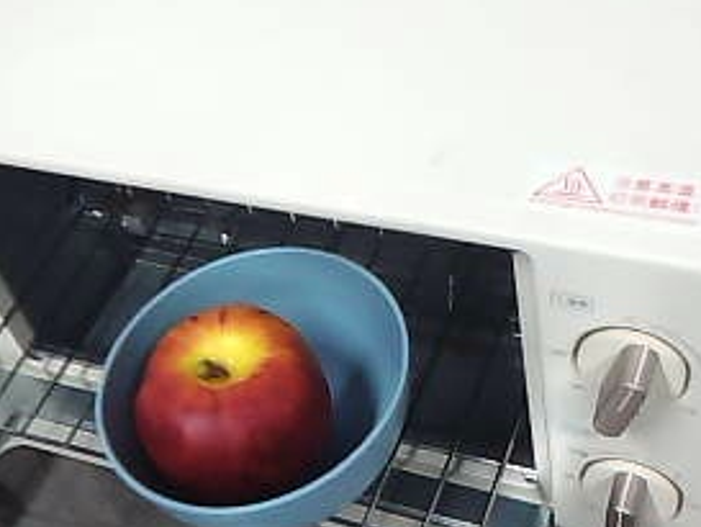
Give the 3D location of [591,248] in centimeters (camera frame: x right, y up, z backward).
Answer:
(7.1, 0.5, -34.3)

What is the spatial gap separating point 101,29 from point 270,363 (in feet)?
0.528

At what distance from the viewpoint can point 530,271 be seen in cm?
35.9

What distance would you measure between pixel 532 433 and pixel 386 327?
9.4 cm

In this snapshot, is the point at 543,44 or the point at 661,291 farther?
the point at 543,44

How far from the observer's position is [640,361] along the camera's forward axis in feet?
1.180

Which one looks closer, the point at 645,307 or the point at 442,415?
the point at 645,307

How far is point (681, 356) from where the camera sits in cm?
36.2

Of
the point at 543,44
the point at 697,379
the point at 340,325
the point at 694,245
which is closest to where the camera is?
the point at 694,245

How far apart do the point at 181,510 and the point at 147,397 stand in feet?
0.165

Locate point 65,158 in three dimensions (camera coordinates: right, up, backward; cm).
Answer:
(-10.2, 3.8, -41.4)

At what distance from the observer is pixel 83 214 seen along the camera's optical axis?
23.08 inches

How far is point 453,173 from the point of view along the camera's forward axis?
373mm

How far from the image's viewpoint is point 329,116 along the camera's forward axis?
40.4 centimetres

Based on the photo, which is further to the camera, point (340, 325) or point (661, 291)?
point (340, 325)

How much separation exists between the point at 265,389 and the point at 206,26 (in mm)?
151

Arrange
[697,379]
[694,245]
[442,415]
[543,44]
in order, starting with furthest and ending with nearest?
[442,415], [543,44], [697,379], [694,245]

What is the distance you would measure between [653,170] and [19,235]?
0.298 m

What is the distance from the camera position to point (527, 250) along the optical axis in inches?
13.89

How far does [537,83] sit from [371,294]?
9.5cm

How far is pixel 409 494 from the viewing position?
50.1cm

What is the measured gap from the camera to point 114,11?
472 millimetres

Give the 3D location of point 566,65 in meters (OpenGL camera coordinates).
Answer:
(0.074, 0.068, -0.401)
